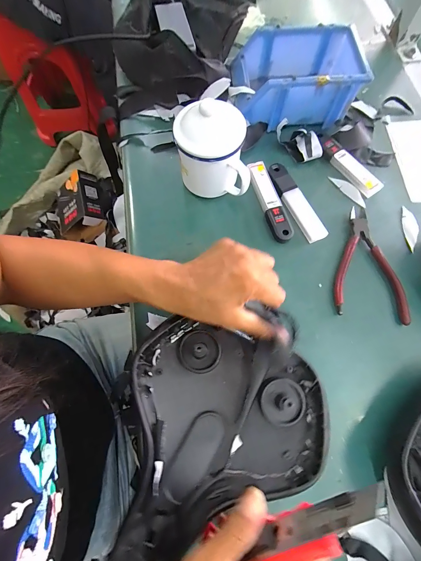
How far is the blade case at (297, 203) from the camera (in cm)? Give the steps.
Edge pixels: (270, 165), (320, 240)
True size parallel to the image plane: about 12.4 cm
Size in pixels = sqrt((320 - 270)^2 + (240 - 165)^2) = 90 px
Focal length: about 270 px
Distance = focal length * true size / size in pixels = 270 * 12.4 / 90 = 37.2 cm
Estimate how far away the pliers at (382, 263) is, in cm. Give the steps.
Edge pixels: (354, 206), (408, 325)
True size parallel to the image plane: about 16.8 cm
Size in pixels = sqrt((408 - 354)^2 + (325 - 206)^2) = 131 px
Distance = focal length * true size / size in pixels = 270 * 16.8 / 131 = 34.6 cm
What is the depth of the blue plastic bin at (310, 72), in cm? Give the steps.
Edge pixels: (230, 77), (373, 77)
True size parallel to the image plane: about 21.4 cm
Size in pixels = 373 - 230 = 143 px
Distance = focal length * true size / size in pixels = 270 * 21.4 / 143 = 40.4 cm
